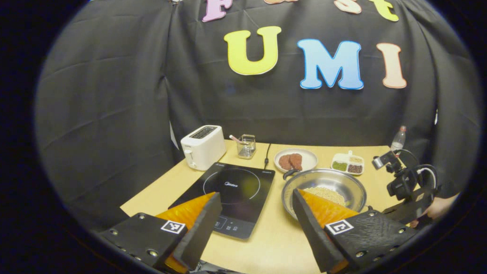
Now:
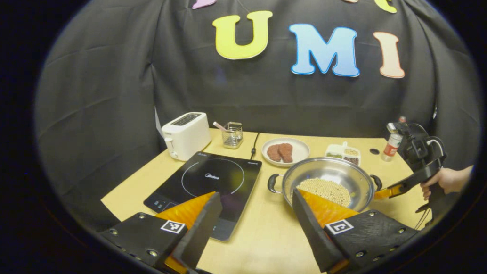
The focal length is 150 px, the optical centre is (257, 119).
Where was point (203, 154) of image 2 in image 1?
[221, 165]
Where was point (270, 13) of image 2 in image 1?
[279, 29]
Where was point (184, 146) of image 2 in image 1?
[203, 157]
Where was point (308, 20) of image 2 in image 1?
[315, 34]
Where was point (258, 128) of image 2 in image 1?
[270, 139]
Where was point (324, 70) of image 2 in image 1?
[330, 84]
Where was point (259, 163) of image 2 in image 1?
[272, 172]
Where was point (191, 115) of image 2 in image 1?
[207, 128]
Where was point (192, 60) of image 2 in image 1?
[205, 74]
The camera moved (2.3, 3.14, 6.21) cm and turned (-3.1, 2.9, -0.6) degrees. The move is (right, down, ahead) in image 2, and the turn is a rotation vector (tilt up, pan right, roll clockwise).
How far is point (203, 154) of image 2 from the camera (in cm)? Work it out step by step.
Same point in image 1: (221, 165)
Lens distortion: too large to triangulate
Depth by eye ≈ 57.0 cm
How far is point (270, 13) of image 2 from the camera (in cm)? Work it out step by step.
Same point in image 1: (279, 29)
Lens distortion: too large to triangulate
Depth by eye ≈ 59.4 cm
